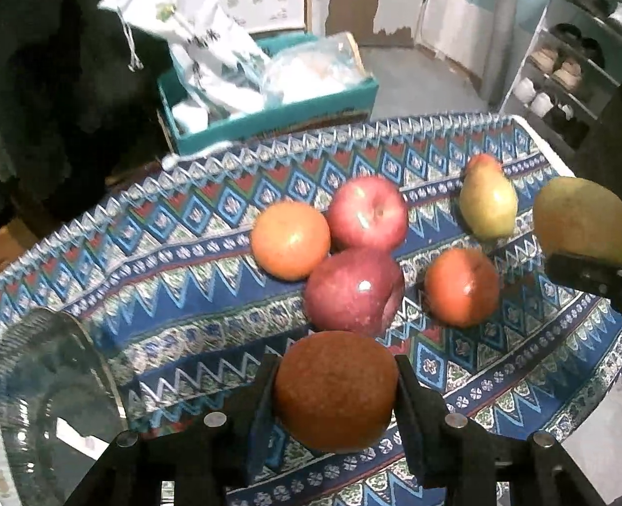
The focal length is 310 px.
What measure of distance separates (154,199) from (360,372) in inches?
10.69

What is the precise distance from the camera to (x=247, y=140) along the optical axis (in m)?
0.430

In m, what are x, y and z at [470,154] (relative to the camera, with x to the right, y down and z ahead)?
(0.212, -0.139, 0.358)

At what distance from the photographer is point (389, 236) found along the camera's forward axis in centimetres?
23.2

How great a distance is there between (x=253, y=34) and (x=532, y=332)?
2.418 ft

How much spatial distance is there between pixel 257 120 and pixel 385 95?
91.4cm

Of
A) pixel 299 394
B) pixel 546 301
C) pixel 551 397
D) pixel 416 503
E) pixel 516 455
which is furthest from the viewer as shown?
pixel 546 301

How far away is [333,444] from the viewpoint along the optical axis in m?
0.084

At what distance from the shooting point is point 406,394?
83mm

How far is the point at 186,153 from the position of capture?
39.8cm

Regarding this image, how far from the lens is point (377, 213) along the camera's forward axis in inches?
9.20

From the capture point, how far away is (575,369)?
0.636ft

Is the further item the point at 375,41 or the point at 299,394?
the point at 375,41

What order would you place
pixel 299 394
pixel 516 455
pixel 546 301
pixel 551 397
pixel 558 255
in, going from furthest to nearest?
pixel 546 301 > pixel 551 397 > pixel 558 255 > pixel 299 394 > pixel 516 455

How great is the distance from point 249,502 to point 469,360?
206mm

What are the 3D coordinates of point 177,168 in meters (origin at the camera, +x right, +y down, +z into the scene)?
(-0.142, -0.092, 0.295)

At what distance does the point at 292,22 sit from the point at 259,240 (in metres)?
0.613

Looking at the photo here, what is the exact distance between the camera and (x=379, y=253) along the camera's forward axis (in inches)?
8.28

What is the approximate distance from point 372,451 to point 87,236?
0.341 meters

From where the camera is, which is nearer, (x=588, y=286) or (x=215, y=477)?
(x=215, y=477)

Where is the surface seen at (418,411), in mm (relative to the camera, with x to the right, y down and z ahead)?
(30, 44, 73)

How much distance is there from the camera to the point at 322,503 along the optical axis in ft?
0.507
